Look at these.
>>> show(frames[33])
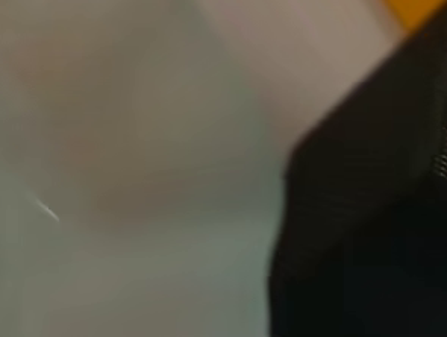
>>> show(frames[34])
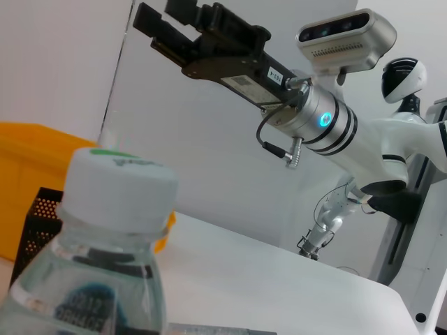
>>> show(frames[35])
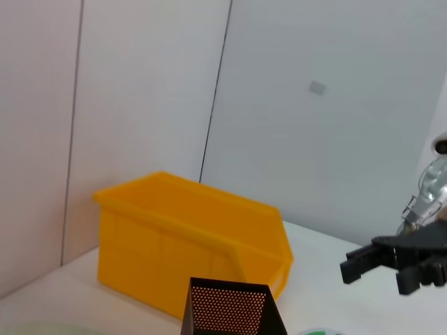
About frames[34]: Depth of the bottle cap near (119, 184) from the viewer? The range from the camera to the bottle cap near (119, 184) is 0.113 metres.
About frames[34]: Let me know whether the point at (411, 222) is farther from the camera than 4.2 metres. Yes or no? No.
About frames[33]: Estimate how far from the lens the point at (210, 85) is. The point at (210, 85) lies at roughly 0.257 metres from the camera.
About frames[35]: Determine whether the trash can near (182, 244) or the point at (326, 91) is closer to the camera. Of the point at (326, 91) and the trash can near (182, 244), the one nearer the lens is the trash can near (182, 244).
